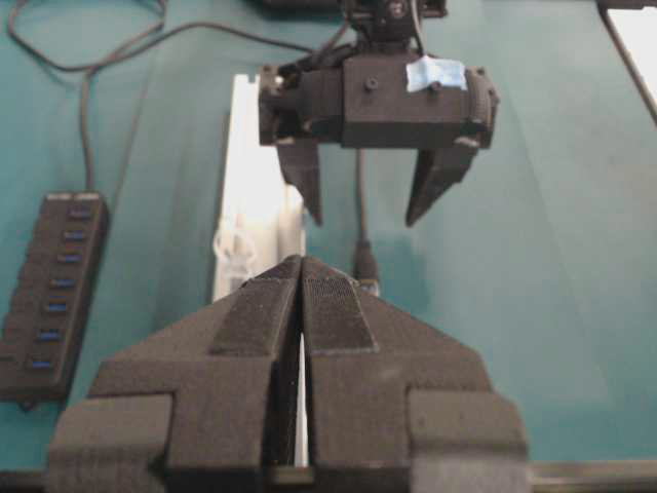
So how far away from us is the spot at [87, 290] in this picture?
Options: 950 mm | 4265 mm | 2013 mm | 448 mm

448 mm

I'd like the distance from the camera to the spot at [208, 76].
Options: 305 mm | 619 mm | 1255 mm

619 mm

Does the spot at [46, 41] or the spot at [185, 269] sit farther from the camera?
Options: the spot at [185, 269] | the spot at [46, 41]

the spot at [46, 41]

